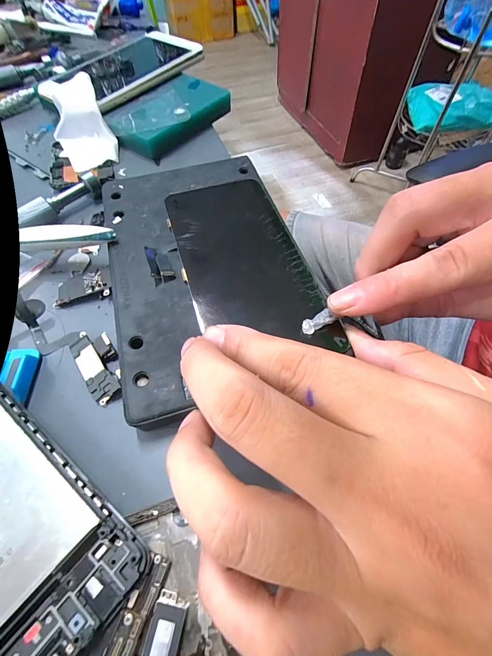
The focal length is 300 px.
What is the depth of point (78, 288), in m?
0.178
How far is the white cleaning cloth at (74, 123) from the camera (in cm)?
26.5
